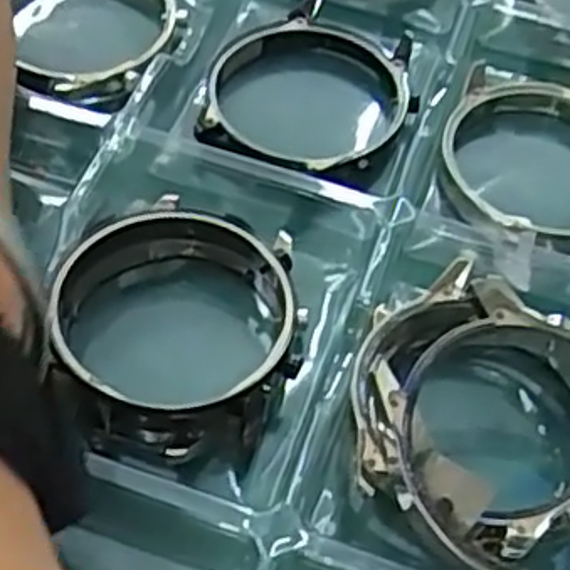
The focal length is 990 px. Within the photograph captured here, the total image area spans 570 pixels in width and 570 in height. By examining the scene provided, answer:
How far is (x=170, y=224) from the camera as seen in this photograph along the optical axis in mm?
195

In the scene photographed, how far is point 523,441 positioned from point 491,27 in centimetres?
10.3

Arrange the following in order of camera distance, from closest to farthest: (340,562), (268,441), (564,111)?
(340,562) → (268,441) → (564,111)

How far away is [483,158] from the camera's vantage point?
232 mm

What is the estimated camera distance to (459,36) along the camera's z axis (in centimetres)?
24.5

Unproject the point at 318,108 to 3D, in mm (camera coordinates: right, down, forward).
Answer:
(8, -44, 249)

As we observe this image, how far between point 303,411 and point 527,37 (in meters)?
0.115

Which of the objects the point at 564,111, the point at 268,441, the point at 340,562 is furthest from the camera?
the point at 564,111

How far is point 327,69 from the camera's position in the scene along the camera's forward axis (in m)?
0.247

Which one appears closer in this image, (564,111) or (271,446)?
(271,446)

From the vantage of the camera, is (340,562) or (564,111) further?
(564,111)

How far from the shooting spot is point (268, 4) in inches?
10.06

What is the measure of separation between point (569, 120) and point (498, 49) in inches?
1.08

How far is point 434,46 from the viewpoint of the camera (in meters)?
0.248

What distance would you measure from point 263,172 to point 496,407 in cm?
7.1

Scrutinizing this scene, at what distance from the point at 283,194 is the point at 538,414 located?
0.233ft

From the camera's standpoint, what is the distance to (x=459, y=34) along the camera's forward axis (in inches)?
9.64

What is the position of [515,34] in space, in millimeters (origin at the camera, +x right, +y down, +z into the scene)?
(57, -61, 246)

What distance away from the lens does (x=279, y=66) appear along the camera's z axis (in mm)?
246

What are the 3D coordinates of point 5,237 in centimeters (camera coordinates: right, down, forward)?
(-3.6, -0.6, 12.6)

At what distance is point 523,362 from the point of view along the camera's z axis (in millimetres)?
198

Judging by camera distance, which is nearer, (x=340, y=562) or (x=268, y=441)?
(x=340, y=562)
